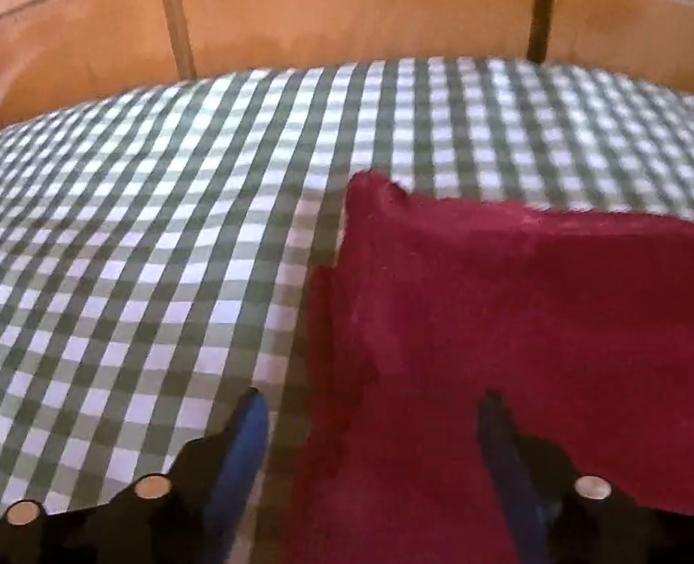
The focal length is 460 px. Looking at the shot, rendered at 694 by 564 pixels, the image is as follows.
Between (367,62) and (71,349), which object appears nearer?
(71,349)

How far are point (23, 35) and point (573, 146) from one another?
0.671 m

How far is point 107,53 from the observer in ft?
1.579

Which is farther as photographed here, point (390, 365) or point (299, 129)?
point (299, 129)

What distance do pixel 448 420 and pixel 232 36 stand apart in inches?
18.66

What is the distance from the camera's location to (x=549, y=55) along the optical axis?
1.415ft

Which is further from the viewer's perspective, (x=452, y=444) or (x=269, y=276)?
(x=269, y=276)

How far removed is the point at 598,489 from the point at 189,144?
0.372 m

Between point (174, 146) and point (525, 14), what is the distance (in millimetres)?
373

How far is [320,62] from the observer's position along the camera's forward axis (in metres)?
0.480

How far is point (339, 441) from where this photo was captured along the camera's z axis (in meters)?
0.169

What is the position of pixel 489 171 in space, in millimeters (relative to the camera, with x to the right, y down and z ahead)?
(97, -76, 304)

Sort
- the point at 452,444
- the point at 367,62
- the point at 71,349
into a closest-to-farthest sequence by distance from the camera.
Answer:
1. the point at 452,444
2. the point at 71,349
3. the point at 367,62

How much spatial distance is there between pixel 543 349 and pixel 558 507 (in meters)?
0.126

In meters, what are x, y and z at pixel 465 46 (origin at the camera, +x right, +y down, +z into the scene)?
(0.124, -0.253, 0.445)

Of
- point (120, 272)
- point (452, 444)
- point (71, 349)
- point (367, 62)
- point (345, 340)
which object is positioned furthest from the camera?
point (367, 62)

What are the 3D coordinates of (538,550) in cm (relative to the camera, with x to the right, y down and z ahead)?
(3.3, 4.7, 6.7)

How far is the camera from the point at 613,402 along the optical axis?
0.167 meters

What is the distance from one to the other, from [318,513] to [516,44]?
0.479 m

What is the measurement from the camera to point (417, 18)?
0.432 meters

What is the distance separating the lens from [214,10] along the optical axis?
44.5 centimetres

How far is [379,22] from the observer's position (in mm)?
441

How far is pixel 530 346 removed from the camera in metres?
0.188
